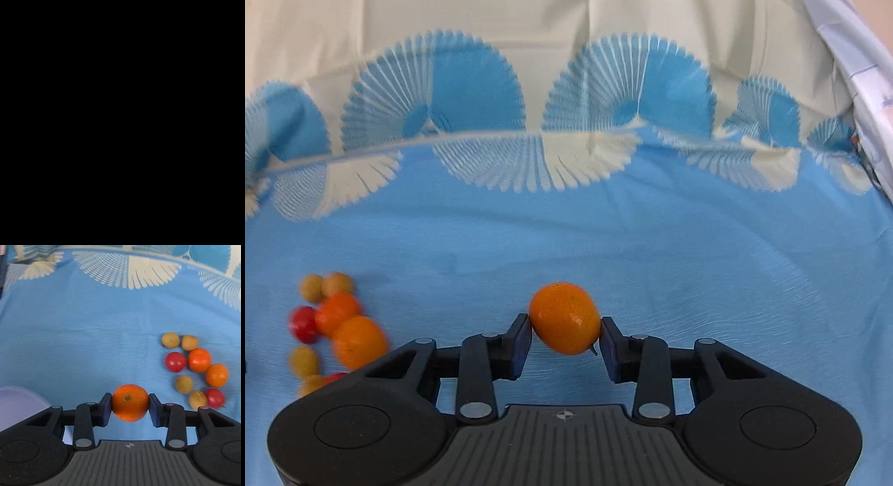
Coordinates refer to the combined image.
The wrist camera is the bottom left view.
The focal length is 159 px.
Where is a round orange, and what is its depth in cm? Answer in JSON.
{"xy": [130, 399], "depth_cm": 12.4}
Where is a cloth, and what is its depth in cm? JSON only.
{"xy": [93, 344], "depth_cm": 23.4}
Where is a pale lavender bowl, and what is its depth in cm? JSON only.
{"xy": [3, 408], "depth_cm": 16.5}
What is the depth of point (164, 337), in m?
0.237
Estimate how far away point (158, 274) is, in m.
0.309
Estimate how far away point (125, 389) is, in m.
0.129
